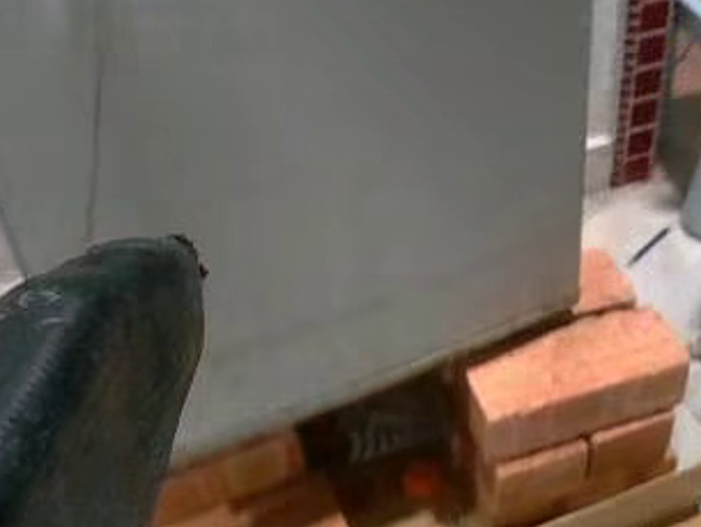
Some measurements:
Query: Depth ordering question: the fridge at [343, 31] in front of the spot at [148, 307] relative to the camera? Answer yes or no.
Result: No.
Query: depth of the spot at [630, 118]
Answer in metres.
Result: 1.250 metres.
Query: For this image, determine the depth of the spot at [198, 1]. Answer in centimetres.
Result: 57.2 centimetres.
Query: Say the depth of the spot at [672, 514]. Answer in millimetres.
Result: 907 millimetres.
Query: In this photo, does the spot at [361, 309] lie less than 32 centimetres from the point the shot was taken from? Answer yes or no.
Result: No.
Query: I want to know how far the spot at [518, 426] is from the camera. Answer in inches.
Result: 32.4 inches.
